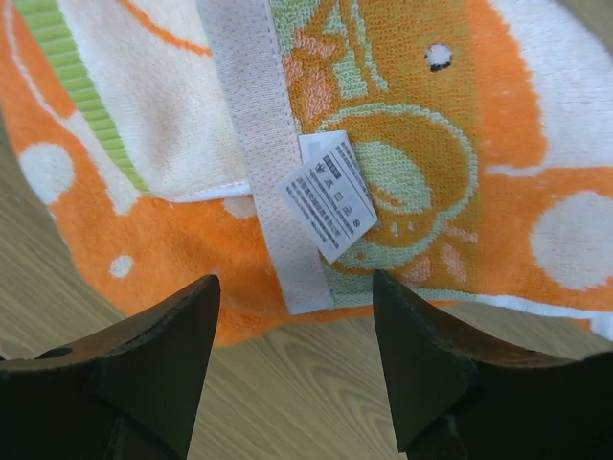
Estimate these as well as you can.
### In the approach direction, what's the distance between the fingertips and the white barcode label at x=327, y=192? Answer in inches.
approx. 0.8 in

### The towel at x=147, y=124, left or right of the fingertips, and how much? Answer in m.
left 0.057 m

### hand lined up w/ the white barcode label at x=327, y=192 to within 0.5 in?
no

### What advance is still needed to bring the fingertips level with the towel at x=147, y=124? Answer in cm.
approx. 4.6 cm

